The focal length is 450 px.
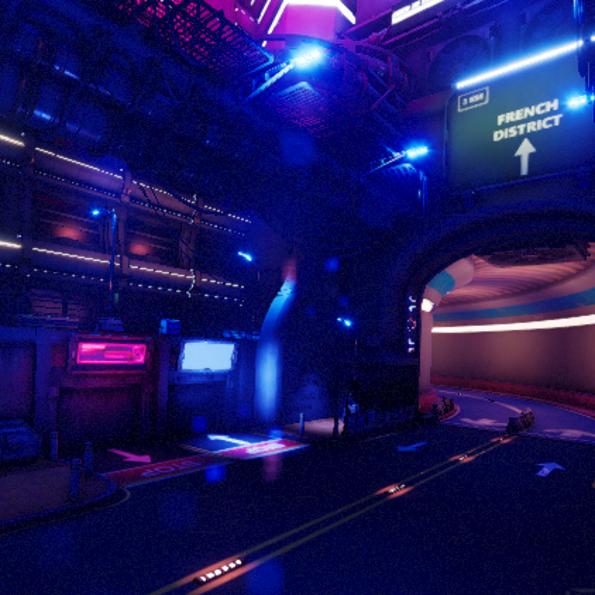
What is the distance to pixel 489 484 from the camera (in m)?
15.1

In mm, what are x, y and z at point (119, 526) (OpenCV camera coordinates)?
(-4276, 5494, 10040)

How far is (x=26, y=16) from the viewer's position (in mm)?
11885

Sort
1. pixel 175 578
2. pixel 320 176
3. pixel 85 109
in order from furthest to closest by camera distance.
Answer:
pixel 320 176, pixel 85 109, pixel 175 578

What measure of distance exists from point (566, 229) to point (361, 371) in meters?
13.1

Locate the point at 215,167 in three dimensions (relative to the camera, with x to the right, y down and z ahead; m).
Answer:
(-3.13, -4.76, 17.57)

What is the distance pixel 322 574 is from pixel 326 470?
7.83m

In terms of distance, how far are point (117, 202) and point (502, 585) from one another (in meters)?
24.7

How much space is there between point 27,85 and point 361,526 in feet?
47.3

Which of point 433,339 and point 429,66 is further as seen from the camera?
point 433,339

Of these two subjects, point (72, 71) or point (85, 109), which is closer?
point (72, 71)

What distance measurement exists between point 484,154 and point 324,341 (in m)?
13.1

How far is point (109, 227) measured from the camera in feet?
83.1

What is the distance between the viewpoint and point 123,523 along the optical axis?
10.2 metres

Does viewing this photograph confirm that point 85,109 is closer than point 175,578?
No

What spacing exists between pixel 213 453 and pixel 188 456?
112 centimetres

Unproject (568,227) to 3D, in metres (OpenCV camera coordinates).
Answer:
(13.97, -3.42, 24.47)

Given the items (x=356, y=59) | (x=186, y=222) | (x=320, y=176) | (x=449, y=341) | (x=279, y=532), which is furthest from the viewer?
(x=449, y=341)

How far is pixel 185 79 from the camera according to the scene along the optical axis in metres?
14.3

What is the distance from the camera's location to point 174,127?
1505cm

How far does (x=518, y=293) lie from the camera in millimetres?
49864

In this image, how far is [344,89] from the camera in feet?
75.3

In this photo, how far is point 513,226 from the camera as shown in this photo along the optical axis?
26130 millimetres
